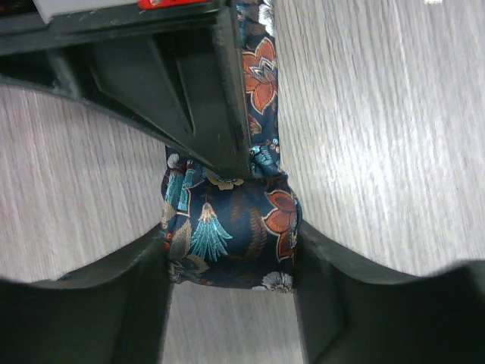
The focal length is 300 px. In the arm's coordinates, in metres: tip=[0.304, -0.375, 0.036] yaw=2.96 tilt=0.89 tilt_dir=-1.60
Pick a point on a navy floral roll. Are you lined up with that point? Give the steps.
Navy floral roll: pixel (231, 229)
Going straight down, the gripper lands at: (236, 220)
Gap right in the picture ≈ 0.006 m
Gap up in the picture ≈ 0.001 m
Picture right, in the arm's axes = (cos(yaw), sin(yaw)) = (cos(2.96), sin(2.96)) = (-0.984, 0.181)
Picture up, in the arm's axes = (-sin(yaw), cos(yaw)) = (-0.181, -0.984)
Move = gap right × picture right + gap up × picture up = 0.006 × (-0.984, 0.181) + 0.001 × (-0.181, -0.984) = (-0.006, 0.000) m
New position = tip + move = (0.304, -0.375) + (-0.006, 0.000) = (0.298, -0.375) m
Distance to move = √((-0.006)² + 0.000²) = 0.006 m
Lined up (within 0.02 m)? 0.006 < 0.02, so yes
